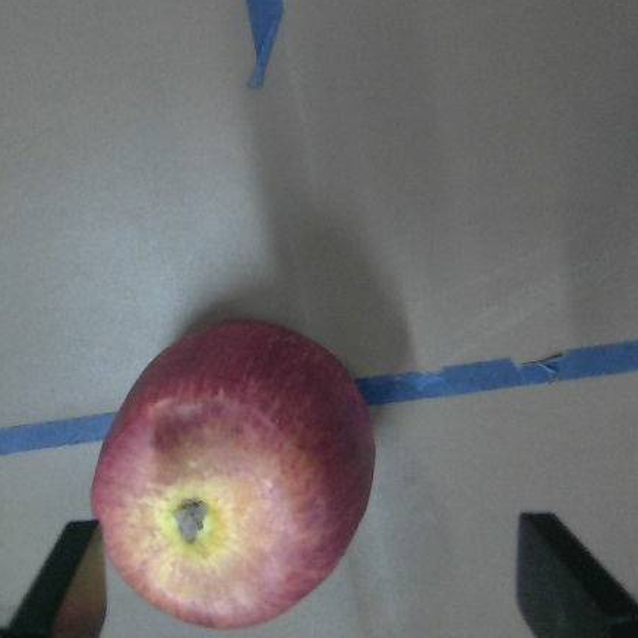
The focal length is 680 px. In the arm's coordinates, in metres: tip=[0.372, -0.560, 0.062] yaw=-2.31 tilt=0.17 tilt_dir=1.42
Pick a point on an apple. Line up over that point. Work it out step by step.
Apple: at (234, 473)
Going straight down, the gripper lands at: (307, 525)
Error right in the image ≈ -0.018 m
Error up in the image ≈ 0.012 m
Image right, in the arm's axes = (cos(yaw), sin(yaw)) = (cos(-2.31), sin(-2.31)) = (-0.674, -0.739)
Image up, in the arm's axes = (-sin(yaw), cos(yaw)) = (0.739, -0.674)
Move = error right × image right + error up × image up = -0.018 × (-0.674, -0.739) + 0.012 × (0.739, -0.674) = (0.021, 0.005) m
Target = tip + move = (0.372, -0.560) + (0.021, 0.005) = (0.393, -0.555) m
Length of the move = √(0.021² + 0.005²) = 0.022 m
Lined up to begin with (within 0.02 m)? 0.022 ≥ 0.02, so no
